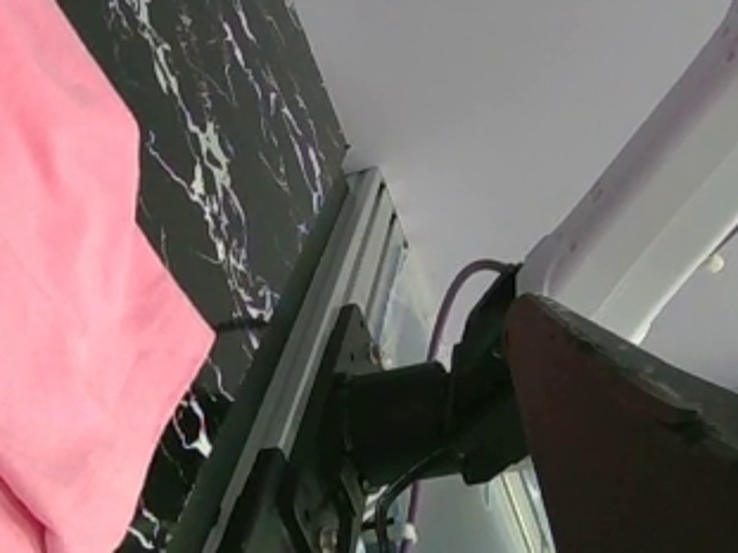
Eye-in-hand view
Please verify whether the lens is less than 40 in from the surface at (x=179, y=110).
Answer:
yes
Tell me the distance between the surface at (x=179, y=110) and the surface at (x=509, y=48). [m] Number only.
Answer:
0.361
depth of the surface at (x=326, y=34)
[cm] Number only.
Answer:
73.2
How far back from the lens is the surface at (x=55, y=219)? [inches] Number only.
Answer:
11.8
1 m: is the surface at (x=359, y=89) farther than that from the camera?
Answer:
no
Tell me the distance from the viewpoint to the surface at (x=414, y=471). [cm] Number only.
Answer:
51.2
